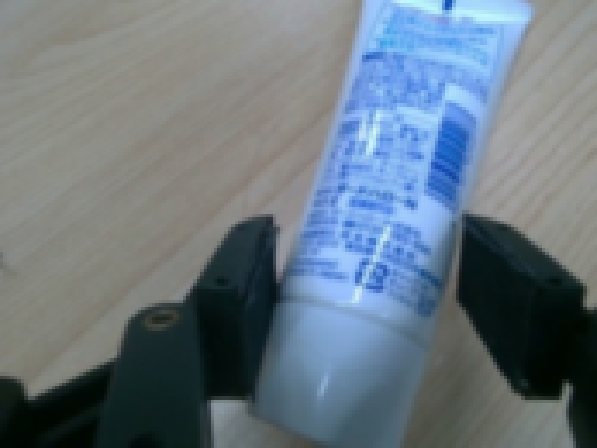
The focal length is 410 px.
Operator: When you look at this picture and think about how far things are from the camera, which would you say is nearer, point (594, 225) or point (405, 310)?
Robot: point (405, 310)
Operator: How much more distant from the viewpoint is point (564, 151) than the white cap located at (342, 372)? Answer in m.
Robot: 0.049 meters
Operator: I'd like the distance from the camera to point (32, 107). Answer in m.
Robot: 0.162 meters
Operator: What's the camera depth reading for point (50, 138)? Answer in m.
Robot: 0.156 meters
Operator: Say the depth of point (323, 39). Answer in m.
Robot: 0.156 meters
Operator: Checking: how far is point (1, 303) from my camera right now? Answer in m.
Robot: 0.137 meters
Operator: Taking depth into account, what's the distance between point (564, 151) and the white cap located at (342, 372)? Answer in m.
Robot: 0.109 meters
